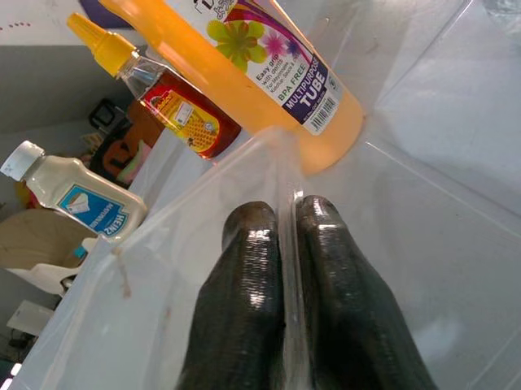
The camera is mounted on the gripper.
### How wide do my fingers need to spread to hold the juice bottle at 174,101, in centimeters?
I'd put it at 3.8 cm.

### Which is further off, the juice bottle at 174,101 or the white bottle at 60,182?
The white bottle is the more distant one.

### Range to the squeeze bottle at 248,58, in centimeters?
Roughly 15.2 cm from the viewpoint.

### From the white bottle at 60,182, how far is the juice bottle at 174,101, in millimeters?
About 163 mm.

